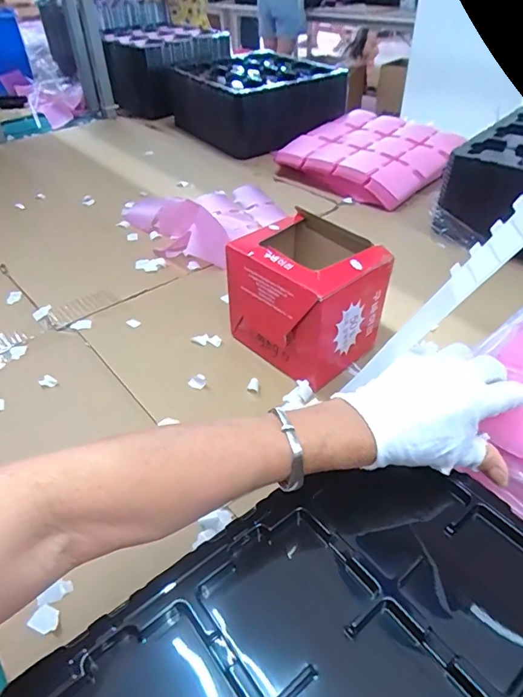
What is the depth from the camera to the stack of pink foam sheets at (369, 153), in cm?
103.7
